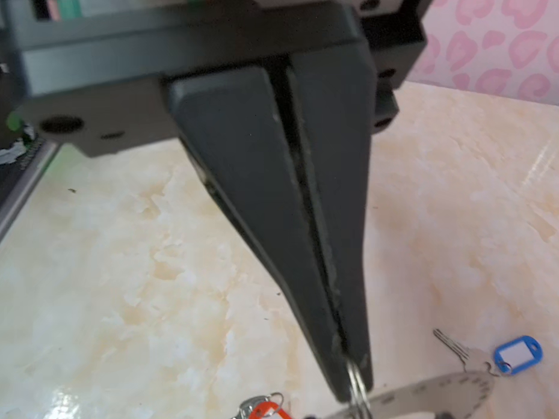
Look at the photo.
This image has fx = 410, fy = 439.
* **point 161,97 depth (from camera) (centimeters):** 10
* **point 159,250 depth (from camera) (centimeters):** 35
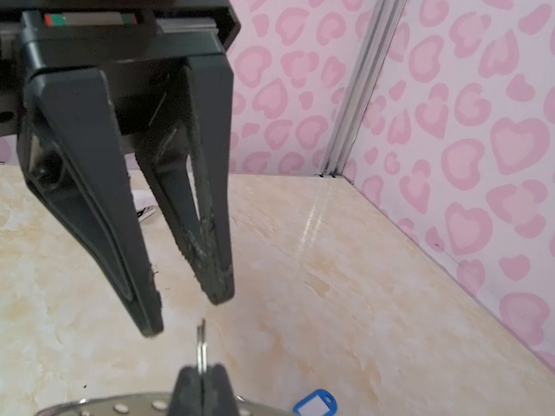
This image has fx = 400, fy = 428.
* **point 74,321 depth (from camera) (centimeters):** 36
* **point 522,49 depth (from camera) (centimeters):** 58
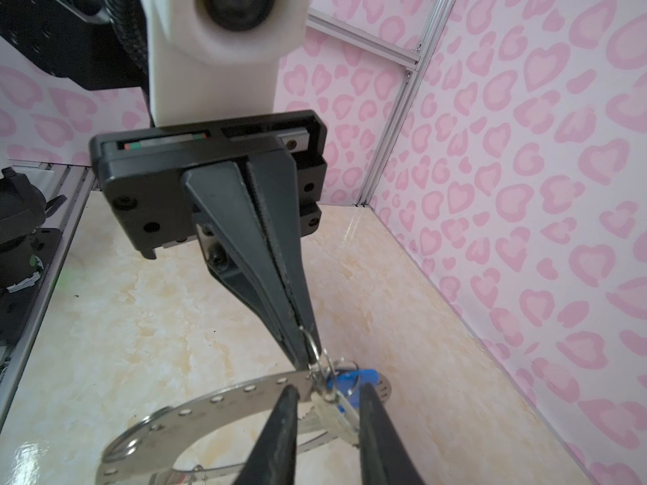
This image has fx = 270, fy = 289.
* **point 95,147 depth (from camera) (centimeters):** 11
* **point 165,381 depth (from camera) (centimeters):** 34
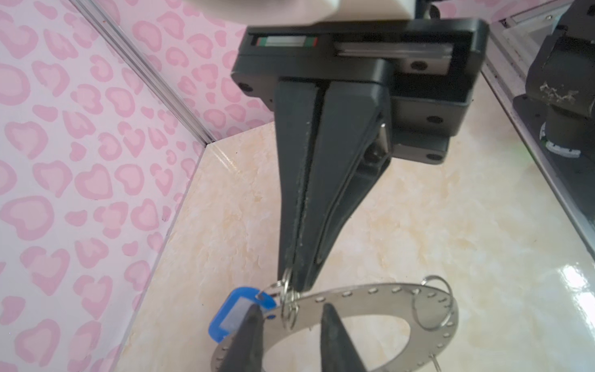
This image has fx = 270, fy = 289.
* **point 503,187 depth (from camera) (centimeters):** 38
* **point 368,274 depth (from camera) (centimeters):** 39
